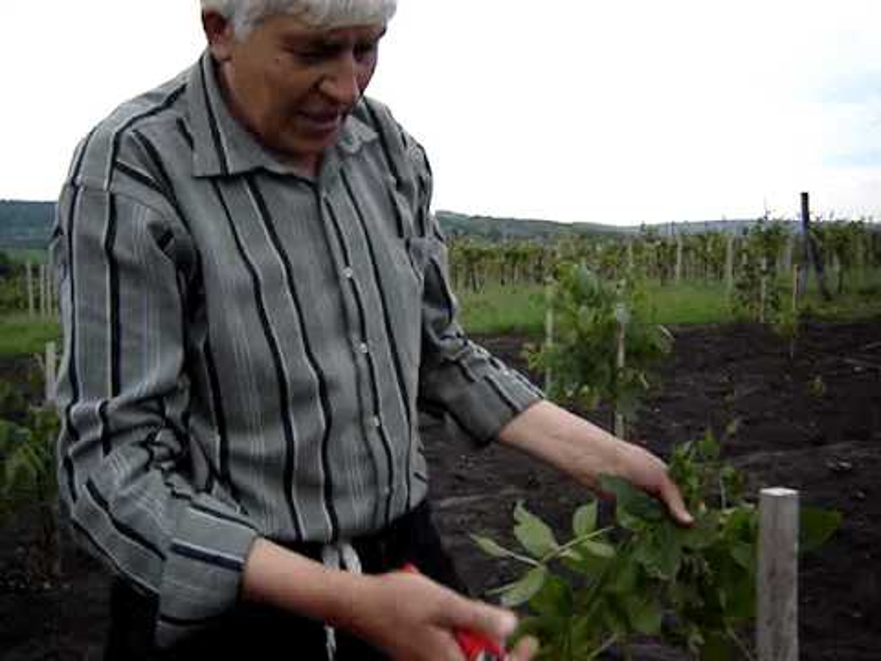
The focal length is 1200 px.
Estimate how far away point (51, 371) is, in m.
5.479
